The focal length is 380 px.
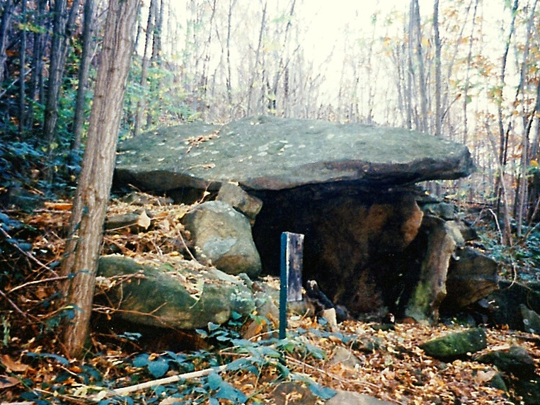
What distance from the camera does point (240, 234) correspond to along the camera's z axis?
4.76 metres

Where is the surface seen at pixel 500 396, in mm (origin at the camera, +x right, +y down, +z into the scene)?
(2541, 2139, 4174)

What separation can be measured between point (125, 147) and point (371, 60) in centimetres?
1402

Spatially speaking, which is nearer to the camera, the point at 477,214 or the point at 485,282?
the point at 485,282

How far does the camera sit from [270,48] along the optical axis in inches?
480

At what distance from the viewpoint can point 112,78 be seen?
3069mm

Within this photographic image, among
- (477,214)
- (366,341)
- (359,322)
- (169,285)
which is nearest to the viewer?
(169,285)

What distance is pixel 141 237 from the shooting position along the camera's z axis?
165 inches

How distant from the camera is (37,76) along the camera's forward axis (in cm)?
623

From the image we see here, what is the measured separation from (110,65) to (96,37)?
446 centimetres

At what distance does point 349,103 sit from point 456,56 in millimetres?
6357

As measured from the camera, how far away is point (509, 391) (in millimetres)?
4383

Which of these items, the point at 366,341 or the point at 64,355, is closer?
the point at 64,355

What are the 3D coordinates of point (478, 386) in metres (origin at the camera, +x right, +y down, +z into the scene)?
(2.35, 2.08, 4.28)

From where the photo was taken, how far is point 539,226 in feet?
35.4

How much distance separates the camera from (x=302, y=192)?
6.32m

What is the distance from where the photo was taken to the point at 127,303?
10.7ft

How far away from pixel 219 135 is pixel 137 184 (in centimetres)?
175

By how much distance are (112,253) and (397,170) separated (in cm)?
398

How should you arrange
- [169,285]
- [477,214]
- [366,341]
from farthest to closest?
[477,214], [366,341], [169,285]

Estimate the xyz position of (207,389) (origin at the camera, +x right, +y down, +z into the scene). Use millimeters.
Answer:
(-452, 1357, 2728)

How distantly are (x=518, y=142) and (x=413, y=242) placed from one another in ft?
31.0

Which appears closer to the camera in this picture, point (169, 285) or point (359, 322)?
point (169, 285)
